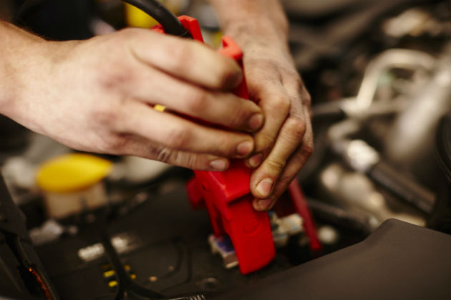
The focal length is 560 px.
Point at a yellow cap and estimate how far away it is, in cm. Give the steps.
Pixel: (72, 173)
Edge pixels: (37, 179), (112, 165)
Apparent size = √((112 − 37)² + (179 − 165)²) = 76 px
True size ≈ 6.6 cm
Distance = focal length × true size / apparent size = 560 × 6.6 / 76 = 48.6 cm
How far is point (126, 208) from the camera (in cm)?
36.4
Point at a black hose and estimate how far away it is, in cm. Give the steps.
Pixel: (402, 186)
Edge pixels: (372, 167), (432, 206)
Apparent size = √((432 − 372)² + (206 − 167)²) = 72 px
True size ≈ 5.0 cm
Distance = focal length × true size / apparent size = 560 × 5.0 / 72 = 38.9 cm
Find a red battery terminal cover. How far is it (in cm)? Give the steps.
Pixel: (232, 187)
Edge pixels: (195, 20), (247, 273)
Apparent size = √((247 − 195)² + (273 − 20)²) = 258 px
True size ≈ 13.2 cm
Distance = focal length × true size / apparent size = 560 × 13.2 / 258 = 28.7 cm
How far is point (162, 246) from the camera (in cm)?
32.1
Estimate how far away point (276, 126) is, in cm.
26.9
